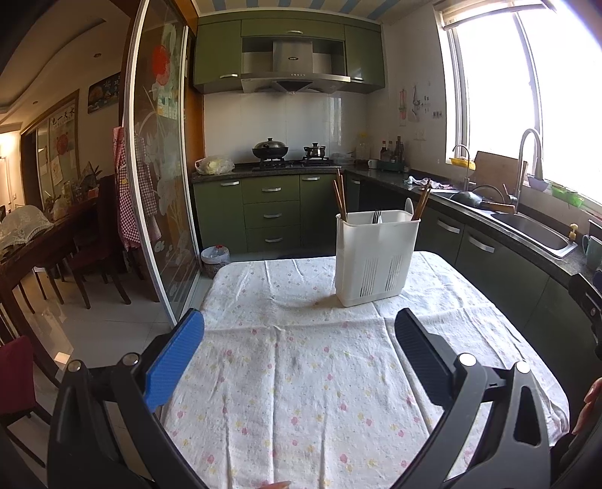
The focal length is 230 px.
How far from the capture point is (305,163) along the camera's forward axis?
79.71 inches

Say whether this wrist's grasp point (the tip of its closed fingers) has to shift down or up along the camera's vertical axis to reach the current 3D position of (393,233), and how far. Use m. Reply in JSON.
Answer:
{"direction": "up", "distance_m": 0.057}

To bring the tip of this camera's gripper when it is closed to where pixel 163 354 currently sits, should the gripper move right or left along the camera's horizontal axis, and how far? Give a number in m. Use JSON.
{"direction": "left", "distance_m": 0.051}

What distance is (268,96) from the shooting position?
1.99 m

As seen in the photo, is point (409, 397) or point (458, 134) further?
point (458, 134)

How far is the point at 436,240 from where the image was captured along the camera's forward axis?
89.8 cm

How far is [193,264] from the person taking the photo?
175.5cm

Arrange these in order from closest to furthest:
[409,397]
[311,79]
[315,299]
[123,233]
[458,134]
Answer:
[409,397]
[315,299]
[123,233]
[458,134]
[311,79]

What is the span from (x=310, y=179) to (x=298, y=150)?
61.3cm

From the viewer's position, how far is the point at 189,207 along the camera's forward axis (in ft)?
5.55

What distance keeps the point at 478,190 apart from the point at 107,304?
2.79m

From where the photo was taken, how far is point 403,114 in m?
1.69

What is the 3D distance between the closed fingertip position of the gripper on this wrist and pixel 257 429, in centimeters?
19.5

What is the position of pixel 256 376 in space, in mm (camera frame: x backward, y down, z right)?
(-275, 176, -58)

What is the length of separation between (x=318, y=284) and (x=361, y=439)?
1.081ft

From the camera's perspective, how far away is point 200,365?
286 millimetres

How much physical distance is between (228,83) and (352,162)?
4.868ft

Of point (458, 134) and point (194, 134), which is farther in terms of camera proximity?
point (194, 134)

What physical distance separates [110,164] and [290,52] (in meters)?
1.81

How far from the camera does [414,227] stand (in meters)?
0.36

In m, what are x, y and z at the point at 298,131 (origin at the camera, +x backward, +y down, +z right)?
(-2.193, -1.200, -0.005)

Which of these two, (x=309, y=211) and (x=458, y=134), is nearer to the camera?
(x=458, y=134)

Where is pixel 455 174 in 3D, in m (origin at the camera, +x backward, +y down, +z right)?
(-1.299, -0.510, 1.102)

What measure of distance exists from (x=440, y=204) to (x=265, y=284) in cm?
80.0

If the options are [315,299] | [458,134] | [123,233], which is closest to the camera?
[315,299]

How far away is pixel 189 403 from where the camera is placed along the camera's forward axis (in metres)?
0.22

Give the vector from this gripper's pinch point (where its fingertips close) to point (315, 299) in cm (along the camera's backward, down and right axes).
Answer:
(-30.5, 6.5, 3.2)
